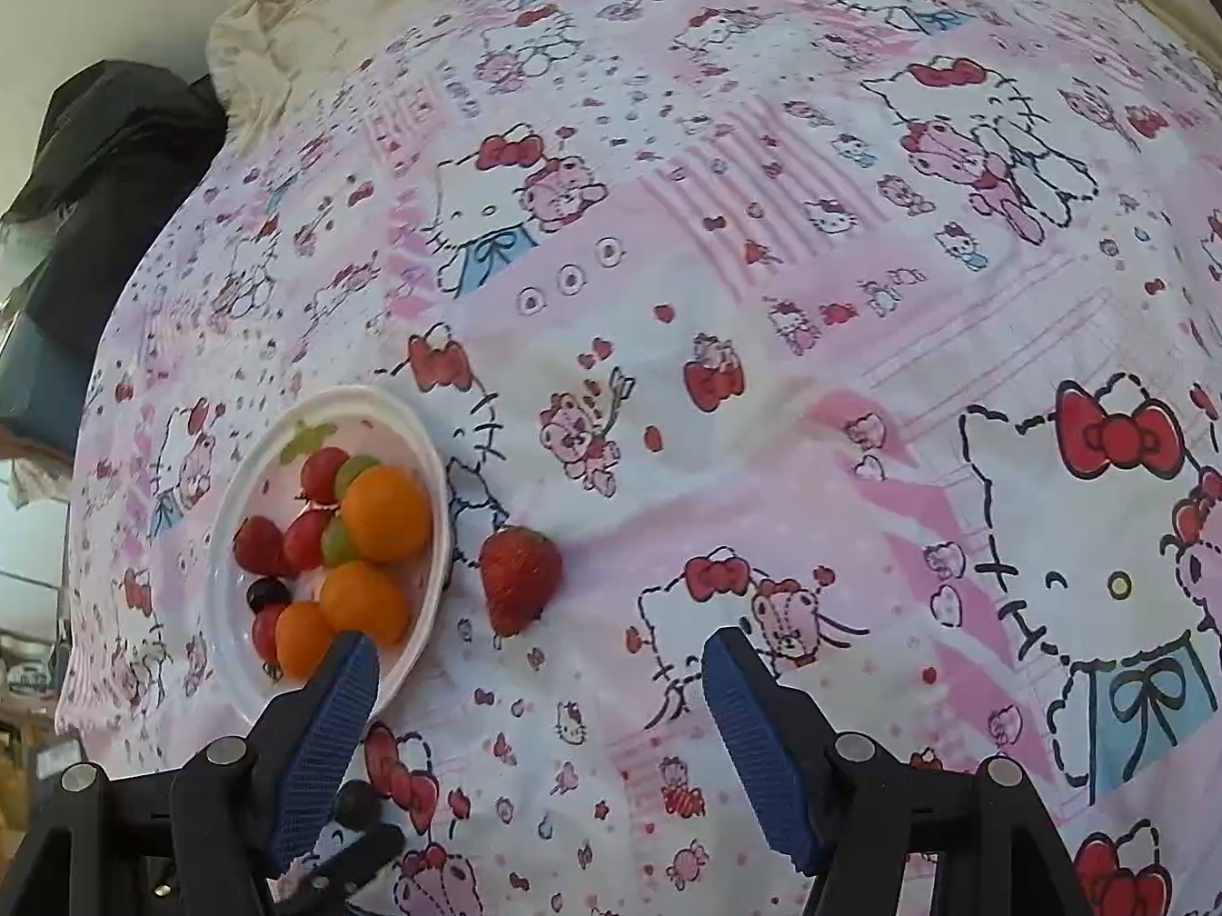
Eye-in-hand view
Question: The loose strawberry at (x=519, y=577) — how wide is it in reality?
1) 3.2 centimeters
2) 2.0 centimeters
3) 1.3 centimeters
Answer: 1)

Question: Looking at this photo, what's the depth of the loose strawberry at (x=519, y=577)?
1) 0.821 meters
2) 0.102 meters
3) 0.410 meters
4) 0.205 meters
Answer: 4)

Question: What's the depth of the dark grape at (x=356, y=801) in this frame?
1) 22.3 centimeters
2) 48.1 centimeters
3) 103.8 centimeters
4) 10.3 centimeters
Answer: 1)

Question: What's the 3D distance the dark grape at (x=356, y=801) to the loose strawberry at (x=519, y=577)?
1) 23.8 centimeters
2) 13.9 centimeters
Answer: 2)

